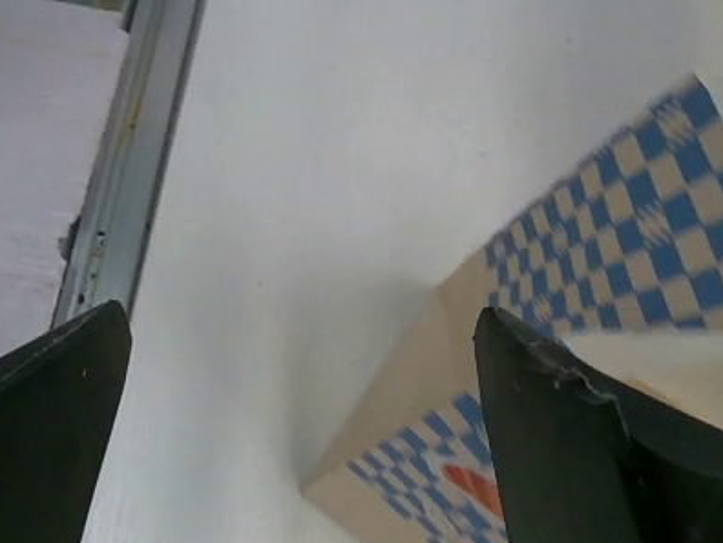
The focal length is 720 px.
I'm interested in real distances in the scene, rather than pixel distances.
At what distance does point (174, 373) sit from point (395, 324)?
134 mm

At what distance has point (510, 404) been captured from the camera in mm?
127

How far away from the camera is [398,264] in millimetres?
453

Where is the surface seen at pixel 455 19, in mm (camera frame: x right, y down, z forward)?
(69, -185, 519)

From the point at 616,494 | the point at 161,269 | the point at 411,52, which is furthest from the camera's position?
the point at 411,52

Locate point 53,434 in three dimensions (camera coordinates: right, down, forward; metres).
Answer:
(-0.047, 0.025, 0.108)

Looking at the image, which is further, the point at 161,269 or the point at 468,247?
the point at 468,247

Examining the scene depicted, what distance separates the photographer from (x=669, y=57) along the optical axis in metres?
0.547

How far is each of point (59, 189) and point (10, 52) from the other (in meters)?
0.104

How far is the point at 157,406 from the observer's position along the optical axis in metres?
0.399

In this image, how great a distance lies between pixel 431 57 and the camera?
1.658ft

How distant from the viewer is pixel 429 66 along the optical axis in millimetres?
503

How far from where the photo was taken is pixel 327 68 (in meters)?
0.486

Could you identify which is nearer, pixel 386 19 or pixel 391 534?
pixel 391 534

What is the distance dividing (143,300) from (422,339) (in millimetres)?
164

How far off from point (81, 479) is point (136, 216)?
329 mm

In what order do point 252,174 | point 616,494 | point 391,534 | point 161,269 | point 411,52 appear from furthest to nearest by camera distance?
point 411,52 → point 252,174 → point 161,269 → point 391,534 → point 616,494

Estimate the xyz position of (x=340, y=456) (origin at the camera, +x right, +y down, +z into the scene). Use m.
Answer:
(-0.010, 0.087, 0.343)

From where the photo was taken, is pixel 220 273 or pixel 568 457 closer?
pixel 568 457

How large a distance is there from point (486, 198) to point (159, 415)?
248mm

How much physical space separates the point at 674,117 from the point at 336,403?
0.268m

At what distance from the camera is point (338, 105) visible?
18.86 inches

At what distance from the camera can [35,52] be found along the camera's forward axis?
44.8 centimetres
